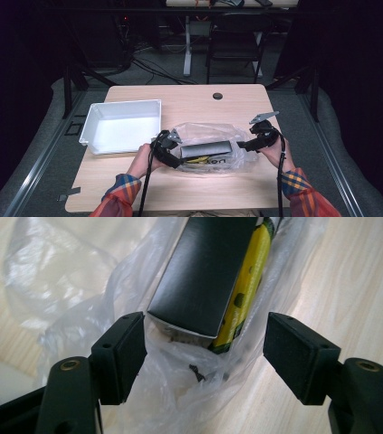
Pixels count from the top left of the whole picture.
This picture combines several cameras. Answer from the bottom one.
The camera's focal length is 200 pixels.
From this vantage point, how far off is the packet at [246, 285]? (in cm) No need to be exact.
14 centimeters
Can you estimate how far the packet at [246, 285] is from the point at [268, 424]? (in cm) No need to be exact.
11 centimeters
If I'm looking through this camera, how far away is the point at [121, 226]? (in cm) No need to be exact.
21 centimeters
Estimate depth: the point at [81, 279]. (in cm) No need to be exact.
19 centimeters
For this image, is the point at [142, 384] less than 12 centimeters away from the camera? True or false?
false
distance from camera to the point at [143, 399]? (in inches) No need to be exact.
6 inches
